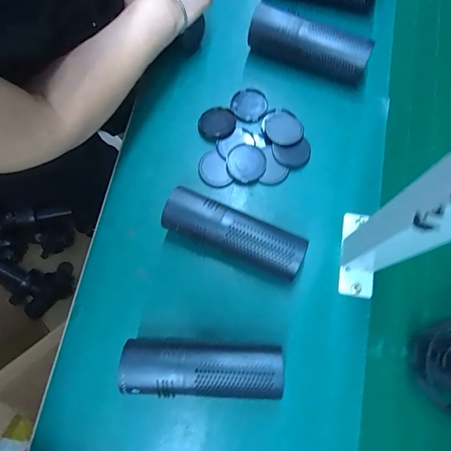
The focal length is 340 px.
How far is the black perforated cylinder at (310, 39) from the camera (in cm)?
47.2
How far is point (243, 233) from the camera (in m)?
0.375
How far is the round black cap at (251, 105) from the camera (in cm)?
47.2
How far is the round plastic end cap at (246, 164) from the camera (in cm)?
44.6
